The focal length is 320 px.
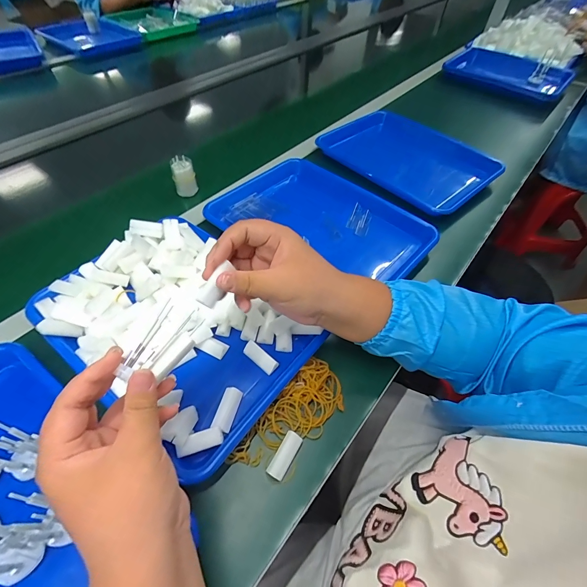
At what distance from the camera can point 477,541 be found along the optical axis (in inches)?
8.95

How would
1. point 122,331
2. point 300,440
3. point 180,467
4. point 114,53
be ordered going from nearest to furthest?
1. point 180,467
2. point 300,440
3. point 122,331
4. point 114,53

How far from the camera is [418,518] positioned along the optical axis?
26.3 cm

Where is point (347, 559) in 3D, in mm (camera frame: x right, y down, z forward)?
(47, 231, 277)

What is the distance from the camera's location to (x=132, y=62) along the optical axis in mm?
1524

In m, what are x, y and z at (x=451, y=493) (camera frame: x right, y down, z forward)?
(0.126, 0.160, 0.255)

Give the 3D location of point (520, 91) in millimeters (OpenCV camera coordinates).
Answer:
(624, -553, 874)

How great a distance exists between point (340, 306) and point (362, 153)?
2.067ft

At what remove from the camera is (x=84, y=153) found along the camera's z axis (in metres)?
1.762

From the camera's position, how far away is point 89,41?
3.741 feet

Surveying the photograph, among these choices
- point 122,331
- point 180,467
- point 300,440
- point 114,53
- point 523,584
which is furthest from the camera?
point 114,53

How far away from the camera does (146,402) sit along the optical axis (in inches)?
9.01

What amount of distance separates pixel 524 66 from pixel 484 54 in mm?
142

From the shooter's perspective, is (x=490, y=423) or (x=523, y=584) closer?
(x=523, y=584)

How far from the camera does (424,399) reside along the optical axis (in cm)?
52.4

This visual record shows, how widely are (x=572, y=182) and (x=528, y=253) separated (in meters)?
0.324

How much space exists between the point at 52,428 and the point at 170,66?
74.74 inches

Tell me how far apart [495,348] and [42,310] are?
546mm

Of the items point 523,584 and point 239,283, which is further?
point 239,283

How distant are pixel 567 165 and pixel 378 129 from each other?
837mm

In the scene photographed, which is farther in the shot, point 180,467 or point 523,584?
point 180,467

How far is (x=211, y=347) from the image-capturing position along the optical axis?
15.50 inches

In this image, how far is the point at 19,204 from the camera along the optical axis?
5.826 ft
